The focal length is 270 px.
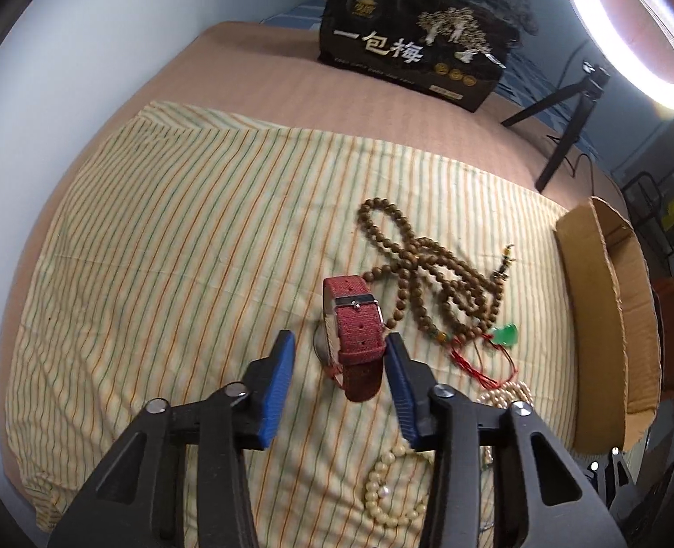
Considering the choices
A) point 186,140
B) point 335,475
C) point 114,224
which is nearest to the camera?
point 335,475

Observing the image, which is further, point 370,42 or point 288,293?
point 370,42

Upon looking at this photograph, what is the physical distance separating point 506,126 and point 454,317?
34.1cm

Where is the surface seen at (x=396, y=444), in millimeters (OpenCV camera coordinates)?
(36, 104, 139)

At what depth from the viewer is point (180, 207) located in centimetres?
16.8

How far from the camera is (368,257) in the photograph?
0.179m

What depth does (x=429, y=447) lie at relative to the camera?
0.209ft

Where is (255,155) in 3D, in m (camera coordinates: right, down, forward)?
(-0.066, -0.095, 0.196)

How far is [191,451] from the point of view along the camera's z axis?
11.7 centimetres

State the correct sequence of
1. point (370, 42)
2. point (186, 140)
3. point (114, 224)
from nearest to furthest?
1. point (114, 224)
2. point (186, 140)
3. point (370, 42)

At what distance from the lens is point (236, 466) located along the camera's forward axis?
4.9 centimetres

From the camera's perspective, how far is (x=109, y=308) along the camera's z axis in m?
0.135

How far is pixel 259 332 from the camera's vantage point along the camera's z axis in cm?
15.0

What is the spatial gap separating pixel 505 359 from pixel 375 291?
11.5 centimetres

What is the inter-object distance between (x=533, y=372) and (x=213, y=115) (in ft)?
1.182

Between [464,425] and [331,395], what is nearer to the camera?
[464,425]

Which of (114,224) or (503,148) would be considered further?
(503,148)

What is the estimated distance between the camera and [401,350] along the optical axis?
101mm

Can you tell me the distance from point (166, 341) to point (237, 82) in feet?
0.906

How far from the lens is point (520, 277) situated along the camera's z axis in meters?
0.197

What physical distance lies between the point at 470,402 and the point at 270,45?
0.455 metres

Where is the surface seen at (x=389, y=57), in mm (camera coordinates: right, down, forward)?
(65, -268, 253)

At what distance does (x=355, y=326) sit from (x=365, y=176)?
13.8 centimetres
